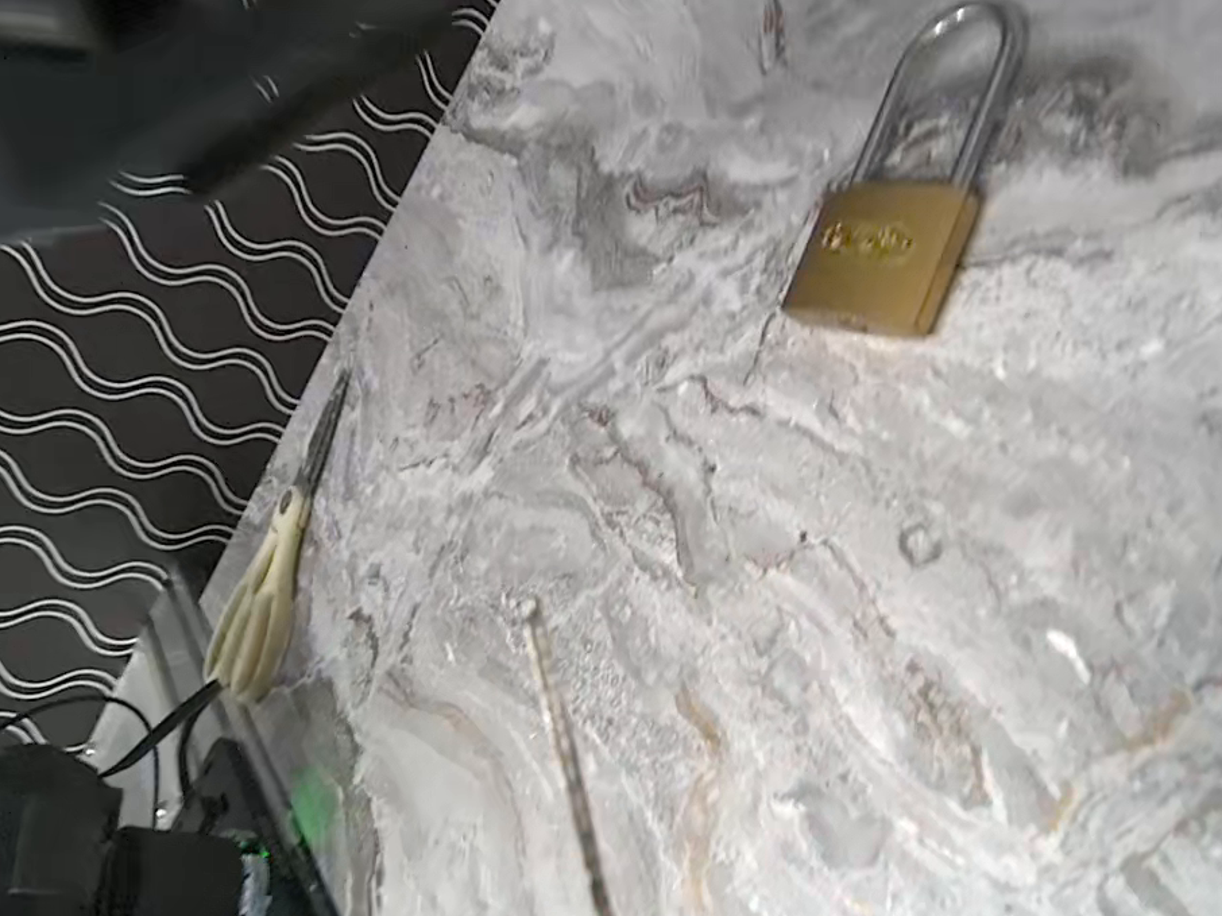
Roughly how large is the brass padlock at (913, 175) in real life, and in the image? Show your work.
True size: about 12.3 cm
Opposite edges: (851, 328), (985, 1)
Size in pixels = sqrt((985 - 851)^2 + (328 - 1)^2) = 353 px
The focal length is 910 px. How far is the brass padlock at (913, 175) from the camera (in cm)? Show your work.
Depth = focal length * true size / size in pixels = 910 * 12.3 / 353 = 31.7 cm
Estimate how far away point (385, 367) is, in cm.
55.0
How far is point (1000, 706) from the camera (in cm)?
23.4
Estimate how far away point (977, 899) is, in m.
0.223
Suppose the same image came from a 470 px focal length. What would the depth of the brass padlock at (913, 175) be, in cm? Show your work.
Depth = focal length * true size / size in pixels = 470 * 12.3 / 353 = 16.4 cm
